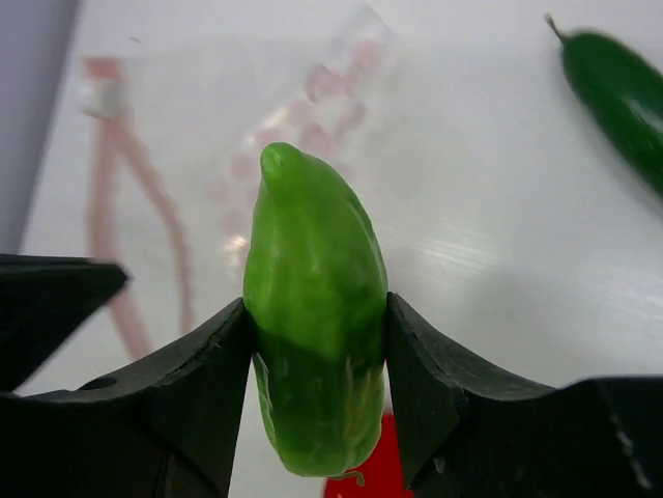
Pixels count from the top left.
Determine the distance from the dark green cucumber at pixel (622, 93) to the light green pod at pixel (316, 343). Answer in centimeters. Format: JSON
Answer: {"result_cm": 23.0}
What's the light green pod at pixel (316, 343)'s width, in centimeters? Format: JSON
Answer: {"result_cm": 4.4}
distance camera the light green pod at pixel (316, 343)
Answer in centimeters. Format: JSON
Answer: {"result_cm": 11.9}
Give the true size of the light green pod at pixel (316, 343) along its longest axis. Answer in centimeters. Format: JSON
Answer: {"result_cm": 10.5}
